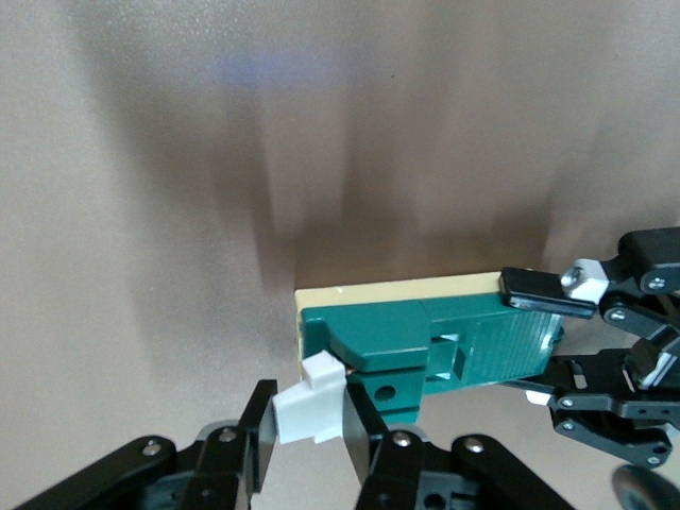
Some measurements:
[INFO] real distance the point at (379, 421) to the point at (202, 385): 10 cm
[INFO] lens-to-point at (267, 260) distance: 18 cm
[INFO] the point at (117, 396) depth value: 19 cm
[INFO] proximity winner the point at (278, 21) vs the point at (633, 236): The point at (278, 21)
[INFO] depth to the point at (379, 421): 13 cm
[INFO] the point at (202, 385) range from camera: 20 cm
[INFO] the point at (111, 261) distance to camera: 16 cm
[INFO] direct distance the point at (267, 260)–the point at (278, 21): 9 cm
